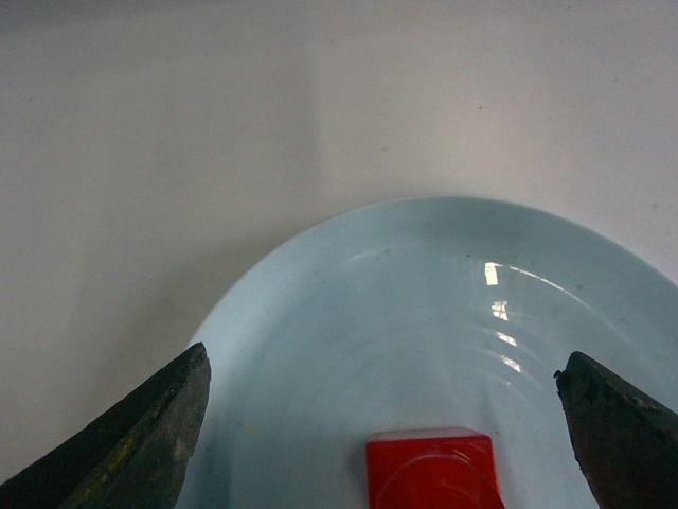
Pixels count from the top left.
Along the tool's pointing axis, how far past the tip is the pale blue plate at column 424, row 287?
5.4 cm
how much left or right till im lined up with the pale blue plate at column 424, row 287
1.8 cm to the right
